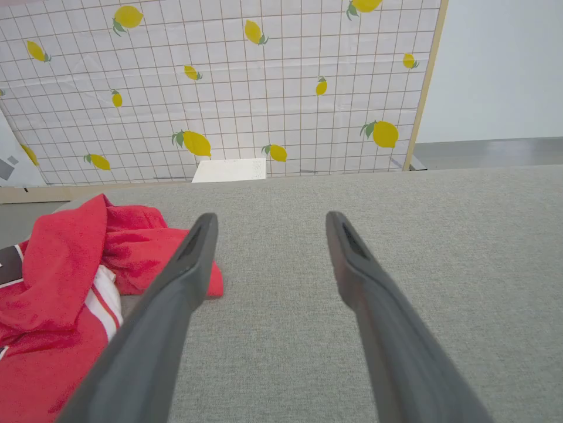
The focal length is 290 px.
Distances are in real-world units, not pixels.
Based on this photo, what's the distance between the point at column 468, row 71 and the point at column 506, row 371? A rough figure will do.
42 in
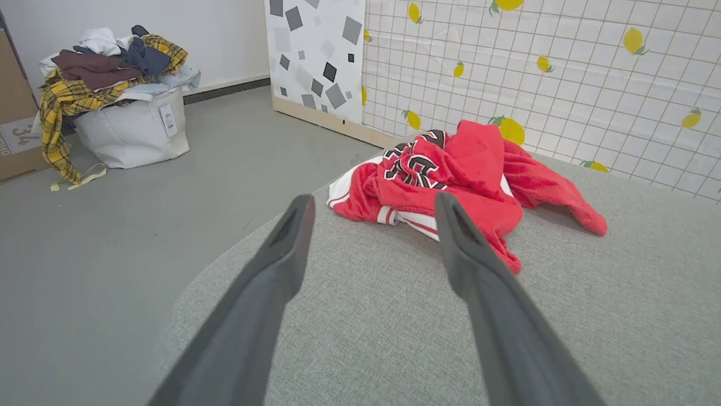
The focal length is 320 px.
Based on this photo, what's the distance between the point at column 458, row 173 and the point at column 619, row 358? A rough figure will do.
7 in
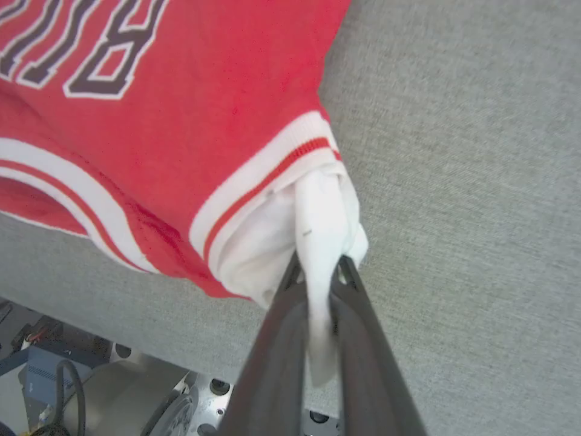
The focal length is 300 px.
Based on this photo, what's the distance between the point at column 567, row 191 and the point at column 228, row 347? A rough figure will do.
7 in
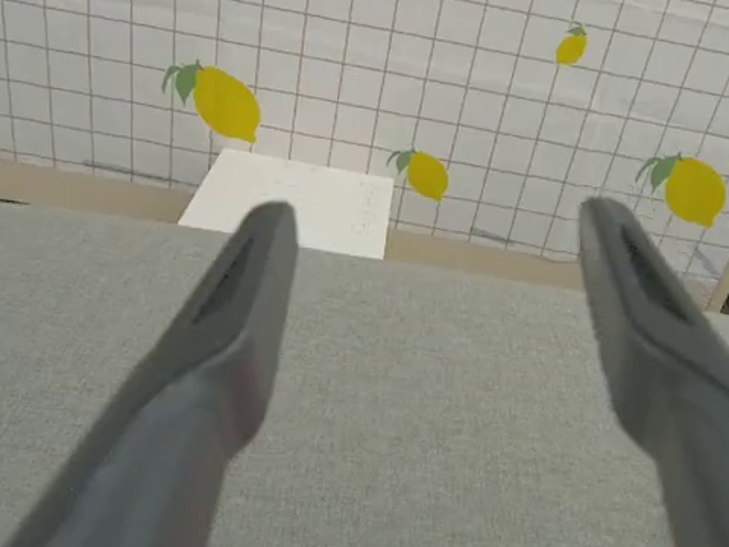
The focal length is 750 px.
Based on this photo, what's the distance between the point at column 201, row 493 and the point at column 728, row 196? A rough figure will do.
37 in
